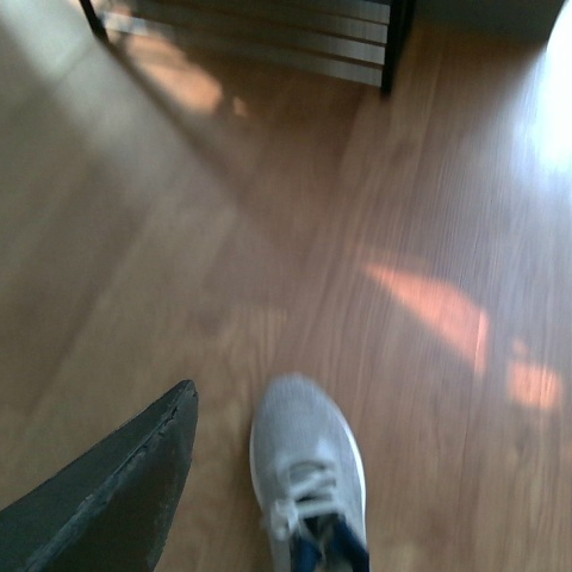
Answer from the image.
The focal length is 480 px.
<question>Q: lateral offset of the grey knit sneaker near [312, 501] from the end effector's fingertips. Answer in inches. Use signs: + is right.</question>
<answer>-1.8</answer>
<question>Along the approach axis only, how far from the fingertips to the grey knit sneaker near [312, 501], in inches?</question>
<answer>7.1</answer>
